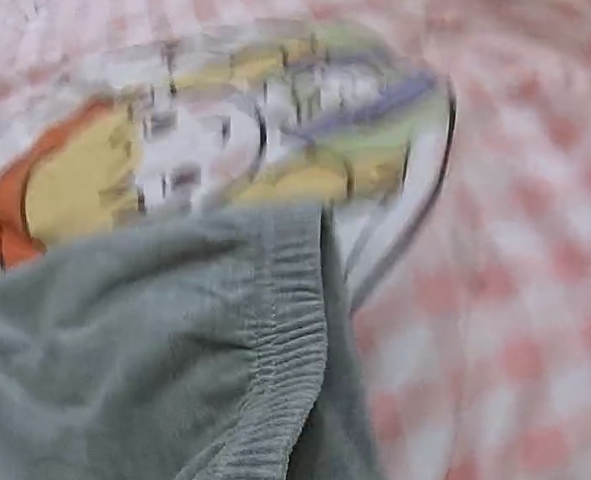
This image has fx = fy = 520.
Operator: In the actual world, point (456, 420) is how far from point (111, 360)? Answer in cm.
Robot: 12.0 cm
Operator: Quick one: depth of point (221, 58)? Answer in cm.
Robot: 32.8 cm
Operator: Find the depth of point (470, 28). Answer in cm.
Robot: 31.3 cm
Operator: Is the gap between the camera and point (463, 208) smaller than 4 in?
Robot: nope
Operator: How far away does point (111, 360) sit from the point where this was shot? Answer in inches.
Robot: 6.5 in
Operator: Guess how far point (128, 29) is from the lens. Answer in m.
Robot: 0.394 m
